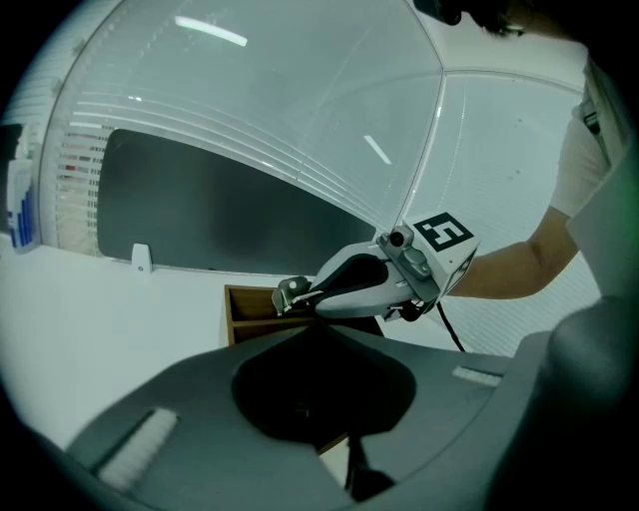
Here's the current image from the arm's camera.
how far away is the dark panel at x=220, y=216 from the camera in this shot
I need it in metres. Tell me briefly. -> The distance from the camera to the dark panel at x=220, y=216 is 0.265 m.
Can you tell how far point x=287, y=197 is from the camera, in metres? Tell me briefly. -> In camera coordinates, point x=287, y=197 has a depth of 0.346 m.
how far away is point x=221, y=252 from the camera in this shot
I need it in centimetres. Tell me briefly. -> Point x=221, y=252 appears at a camera distance of 29.6 cm.
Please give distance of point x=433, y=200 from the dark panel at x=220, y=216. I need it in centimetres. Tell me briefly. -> The distance from point x=433, y=200 to the dark panel at x=220, y=216 is 77.6 cm.
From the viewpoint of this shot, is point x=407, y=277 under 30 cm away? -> yes
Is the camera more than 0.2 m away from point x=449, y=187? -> yes
